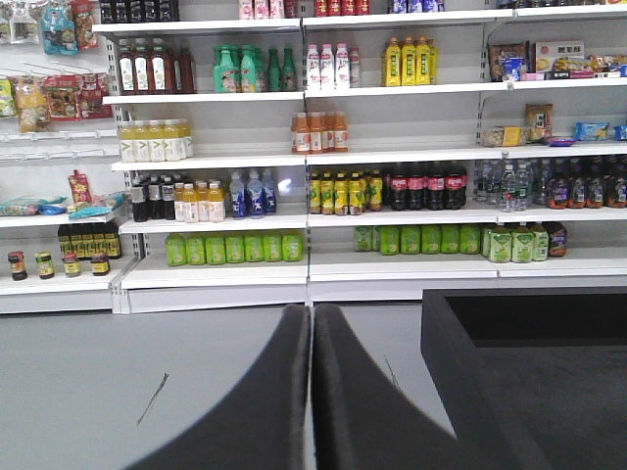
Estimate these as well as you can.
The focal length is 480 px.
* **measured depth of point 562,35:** 2.32 metres
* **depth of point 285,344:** 0.09 metres
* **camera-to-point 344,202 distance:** 2.32 metres
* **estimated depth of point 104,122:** 2.47 metres
